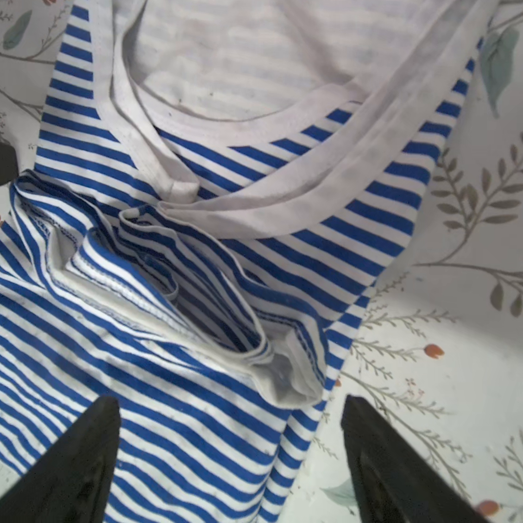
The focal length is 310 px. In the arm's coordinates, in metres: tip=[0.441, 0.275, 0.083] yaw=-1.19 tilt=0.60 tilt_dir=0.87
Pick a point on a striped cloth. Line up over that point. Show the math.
Striped cloth: at (112, 301)
Going straight down, the gripper lands at: (255, 382)
Offset right in the picture ~ -0.066 m
Offset up in the picture ~ 0.027 m
Picture right, in the arm's axes = (cos(yaw), sin(yaw)) = (cos(-1.19), sin(-1.19)) = (0.372, -0.928)
Picture up, in the arm's axes = (-sin(yaw), cos(yaw)) = (0.928, 0.372)
Move = offset right * picture right + offset up * picture up = -0.066 * (0.372, -0.928) + 0.027 * (0.928, 0.372) = (0.001, 0.071) m
New position = tip + move = (0.441, 0.275) + (0.001, 0.071) = (0.442, 0.346) m
Distance to move = sqrt(0.001**2 + 0.071**2) = 0.071 m
Already lined up (within 0.02 m)? 0.071 >= 0.02, so no
